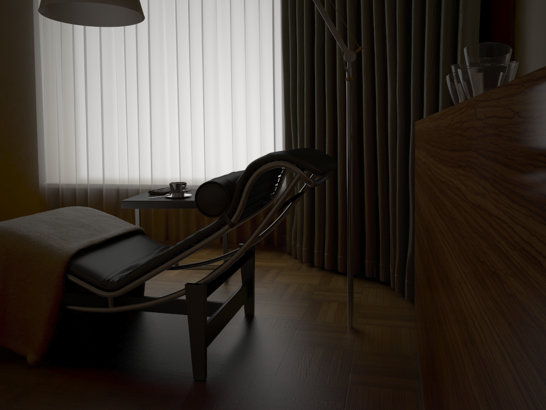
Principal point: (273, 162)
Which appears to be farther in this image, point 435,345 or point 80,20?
point 80,20

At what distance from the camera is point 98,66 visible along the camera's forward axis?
3767 millimetres

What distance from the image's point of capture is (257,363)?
177cm

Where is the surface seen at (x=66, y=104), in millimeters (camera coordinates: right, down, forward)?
(-1676, -473, 3830)

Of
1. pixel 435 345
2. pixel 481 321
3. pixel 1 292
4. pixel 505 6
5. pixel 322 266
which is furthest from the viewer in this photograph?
pixel 322 266

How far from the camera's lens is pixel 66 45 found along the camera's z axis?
3812 millimetres

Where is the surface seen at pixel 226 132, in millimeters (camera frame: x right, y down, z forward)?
(-348, -229, 3552)

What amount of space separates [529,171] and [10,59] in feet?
14.8

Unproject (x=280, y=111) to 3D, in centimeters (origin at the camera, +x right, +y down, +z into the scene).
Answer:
(5, -37, 341)

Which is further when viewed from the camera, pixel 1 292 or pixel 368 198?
pixel 368 198

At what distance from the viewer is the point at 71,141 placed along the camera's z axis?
152 inches

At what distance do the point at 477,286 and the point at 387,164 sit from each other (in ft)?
6.96

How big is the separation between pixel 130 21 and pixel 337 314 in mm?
1743

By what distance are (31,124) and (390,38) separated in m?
3.13

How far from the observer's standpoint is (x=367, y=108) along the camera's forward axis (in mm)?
2659

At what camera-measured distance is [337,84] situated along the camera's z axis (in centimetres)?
281

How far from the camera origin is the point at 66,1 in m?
1.92

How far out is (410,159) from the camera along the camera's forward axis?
7.63 ft

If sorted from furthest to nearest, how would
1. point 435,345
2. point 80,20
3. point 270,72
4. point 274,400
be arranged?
point 270,72
point 80,20
point 274,400
point 435,345

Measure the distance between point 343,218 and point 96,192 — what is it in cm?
211

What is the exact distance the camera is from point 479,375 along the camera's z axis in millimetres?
520

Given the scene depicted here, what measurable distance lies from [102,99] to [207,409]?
284cm
